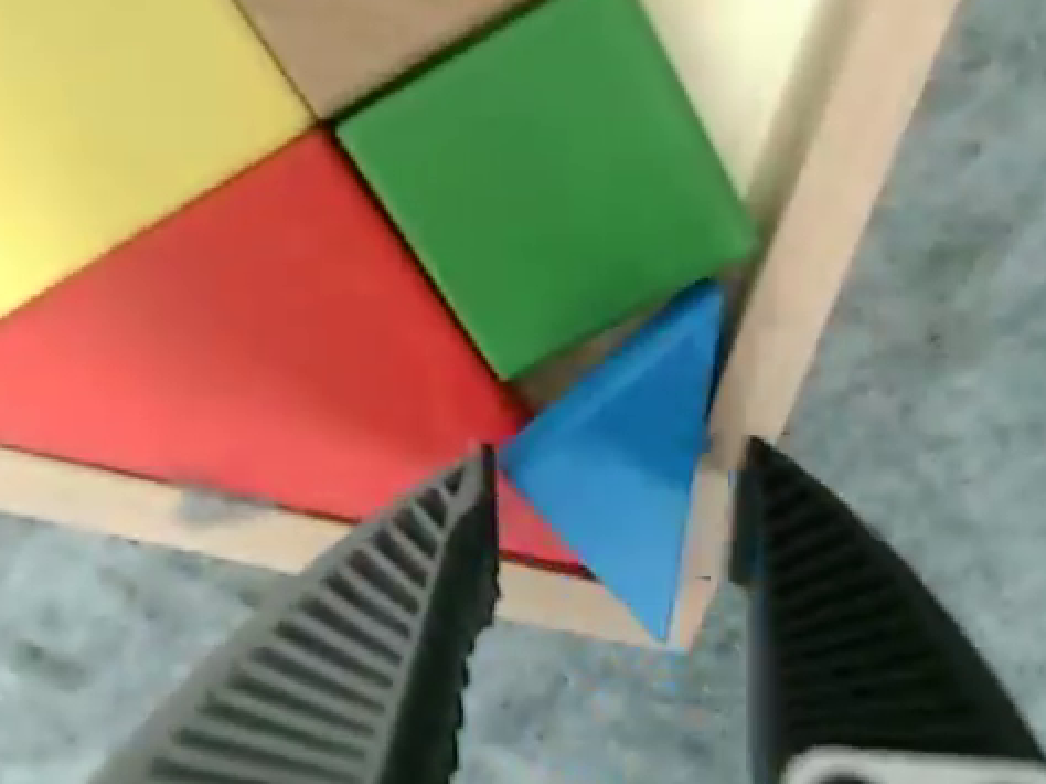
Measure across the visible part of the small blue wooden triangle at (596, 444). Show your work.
Actual size ≈ 2.3 cm
Edge pixels: (521, 430), (699, 464)
Size in the image = sqrt((699 - 521)^2 + (464 - 430)^2) = 181 px
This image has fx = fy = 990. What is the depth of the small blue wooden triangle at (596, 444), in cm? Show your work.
Distance = focal length * actual size / size in the image = 990 * 2.3 / 181 = 12.6 cm
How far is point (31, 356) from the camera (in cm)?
11.8
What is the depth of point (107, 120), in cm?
10.5
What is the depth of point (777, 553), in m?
0.106
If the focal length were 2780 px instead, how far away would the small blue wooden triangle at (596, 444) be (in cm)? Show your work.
Distance = focal length * actual size / size in the image = 2780 * 2.3 / 181 = 35.3 cm
